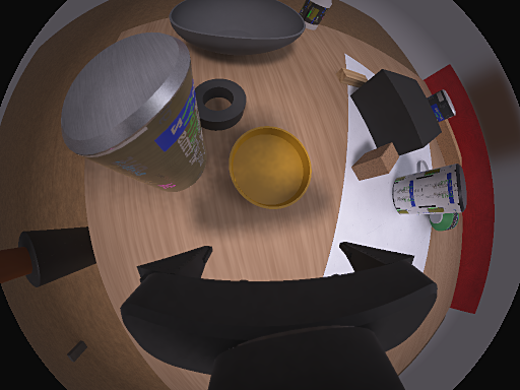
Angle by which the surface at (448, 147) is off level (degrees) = 89
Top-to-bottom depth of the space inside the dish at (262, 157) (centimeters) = 1.1
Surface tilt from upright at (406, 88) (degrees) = 90
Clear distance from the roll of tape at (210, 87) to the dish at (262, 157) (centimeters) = 1.8
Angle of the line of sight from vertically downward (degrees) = 14
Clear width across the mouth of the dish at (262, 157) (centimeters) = 8.0
